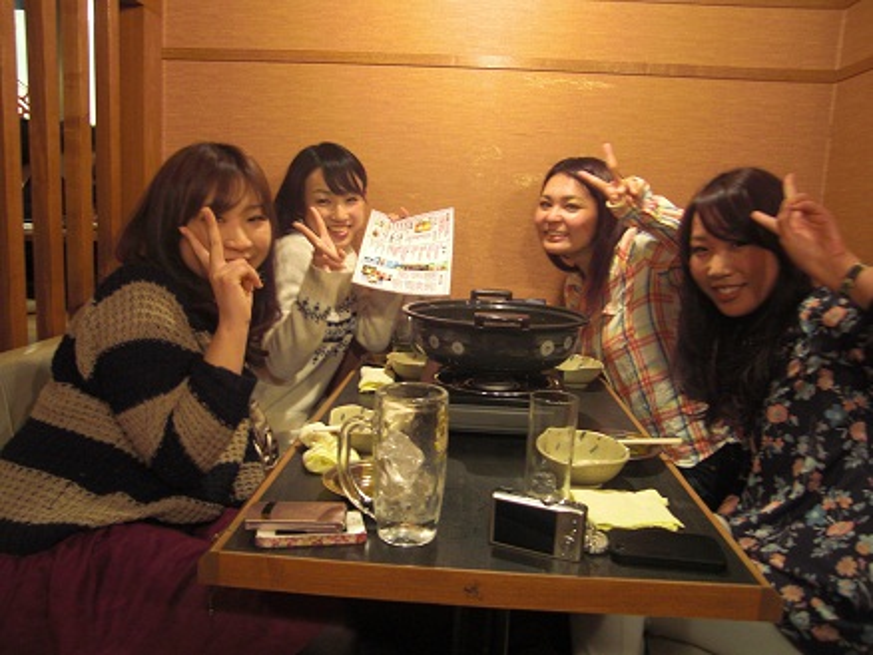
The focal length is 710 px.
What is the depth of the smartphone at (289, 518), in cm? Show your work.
Edge pixels: (245, 516), (346, 516)
True size across the view ~ 11.3 cm
Size in the image = 346 - 245 = 101 px
Distance from the camera = focal length * true size / size in the image = 710 * 11.3 / 101 = 79.4 cm
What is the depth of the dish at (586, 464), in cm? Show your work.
Edge pixels: (536, 449), (630, 455)
True size across the view ~ 13.2 cm
Size in the image = sqrt((630 - 536)**2 + (455 - 449)**2) = 94 px
Distance from the camera = focal length * true size / size in the image = 710 * 13.2 / 94 = 99.7 cm
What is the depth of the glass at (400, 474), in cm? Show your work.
Edge pixels: (401, 382), (390, 545)
True size across the view ~ 18.5 cm
Size in the image = sqrt((401 - 390)**2 + (545 - 382)**2) = 163 px
Distance from the camera = focal length * true size / size in the image = 710 * 18.5 / 163 = 80.6 cm
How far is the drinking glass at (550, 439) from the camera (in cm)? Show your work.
Edge pixels: (556, 390), (546, 502)
True size across the view ~ 14.8 cm
Size in the image = sqrt((556 - 546)**2 + (502 - 390)**2) = 112 px
Distance from the camera = focal length * true size / size in the image = 710 * 14.8 / 112 = 93.8 cm
